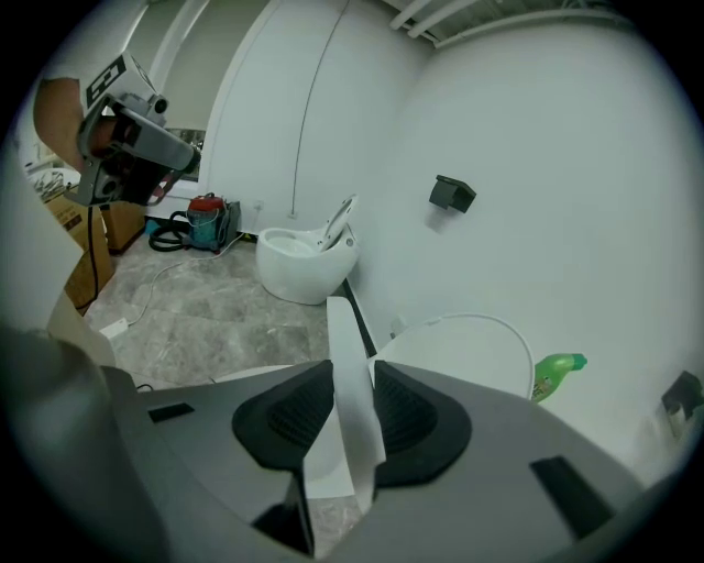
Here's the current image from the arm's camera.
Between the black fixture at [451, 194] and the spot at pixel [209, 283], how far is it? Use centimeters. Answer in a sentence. The estimated distance from the black fixture at [451, 194] to the spot at pixel [209, 283] is 154 cm.
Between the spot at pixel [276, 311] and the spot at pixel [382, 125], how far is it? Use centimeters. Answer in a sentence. The estimated distance from the spot at pixel [276, 311] to the spot at pixel [382, 125] is 184 cm.
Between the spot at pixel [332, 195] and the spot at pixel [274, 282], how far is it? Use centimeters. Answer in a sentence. The estimated distance from the spot at pixel [332, 195] to the spot at pixel [274, 282] is 102 cm.
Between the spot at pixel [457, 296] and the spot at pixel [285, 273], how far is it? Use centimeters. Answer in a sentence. The estimated distance from the spot at pixel [457, 296] to the spot at pixel [285, 273] is 94 cm.
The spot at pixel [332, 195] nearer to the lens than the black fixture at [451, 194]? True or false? false
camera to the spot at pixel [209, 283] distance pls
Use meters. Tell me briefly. The spot at pixel [209, 283] sits 0.97 m from the camera.
